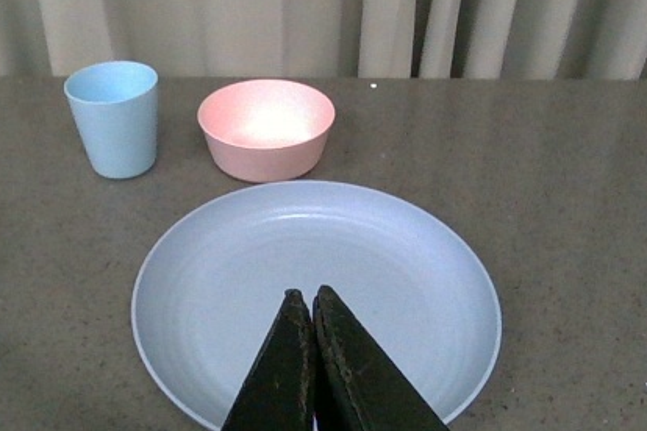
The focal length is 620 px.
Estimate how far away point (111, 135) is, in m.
0.507
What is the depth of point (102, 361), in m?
0.380
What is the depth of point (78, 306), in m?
0.418
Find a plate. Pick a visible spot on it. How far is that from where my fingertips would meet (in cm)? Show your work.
Where the fingertips would meet: pixel (307, 304), depth: about 10.0 cm
Plate: pixel (214, 278), depth: about 42.8 cm
Forward = object depth - fingertip depth = 42.8 - 10.0 = 32.8 cm
Right of the fingertips: about -3.8 cm
Down from the fingertips: about 5.6 cm
Distance = sqrt(forward^2 + right^2 + down^2) = sqrt(32.8^2 + (-3.8)^2 + 5.6^2) = 33.5 cm
